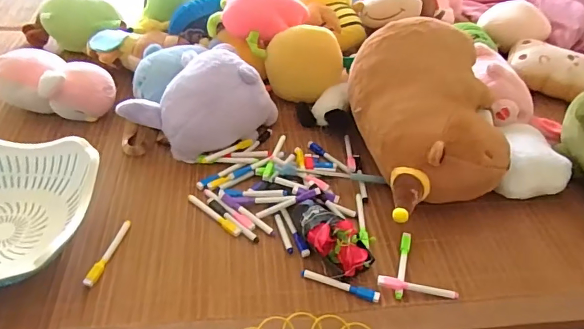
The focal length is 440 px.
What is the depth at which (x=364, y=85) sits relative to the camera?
2.488 feet

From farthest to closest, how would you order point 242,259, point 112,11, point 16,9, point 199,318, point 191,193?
point 16,9
point 112,11
point 191,193
point 242,259
point 199,318

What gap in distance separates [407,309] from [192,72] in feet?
1.670

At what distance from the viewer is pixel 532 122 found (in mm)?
859

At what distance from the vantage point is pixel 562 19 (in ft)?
3.593

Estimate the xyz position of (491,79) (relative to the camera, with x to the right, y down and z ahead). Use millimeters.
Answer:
(392, -168, 866)

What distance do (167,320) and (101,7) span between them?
75.6cm

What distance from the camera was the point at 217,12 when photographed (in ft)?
2.988

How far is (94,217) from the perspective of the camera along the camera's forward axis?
2.223 feet

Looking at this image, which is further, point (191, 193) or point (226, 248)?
point (191, 193)

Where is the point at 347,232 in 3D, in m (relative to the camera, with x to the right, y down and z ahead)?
(0.080, 0.097, 0.631)

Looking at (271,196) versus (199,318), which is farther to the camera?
(271,196)

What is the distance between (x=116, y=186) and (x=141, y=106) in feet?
0.466

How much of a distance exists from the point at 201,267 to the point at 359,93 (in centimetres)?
39.2

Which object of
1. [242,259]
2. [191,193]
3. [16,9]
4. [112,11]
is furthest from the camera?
[16,9]

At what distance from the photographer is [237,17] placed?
891 mm

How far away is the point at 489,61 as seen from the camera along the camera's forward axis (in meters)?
0.868

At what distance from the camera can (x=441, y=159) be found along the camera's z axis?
64.3 cm

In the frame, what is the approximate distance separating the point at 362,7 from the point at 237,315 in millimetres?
775

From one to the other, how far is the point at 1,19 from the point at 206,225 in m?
0.958

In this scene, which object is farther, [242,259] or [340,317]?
[242,259]

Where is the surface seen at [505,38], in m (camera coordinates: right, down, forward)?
(0.524, -0.309, 1.080)

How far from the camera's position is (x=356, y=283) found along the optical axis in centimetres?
62.5
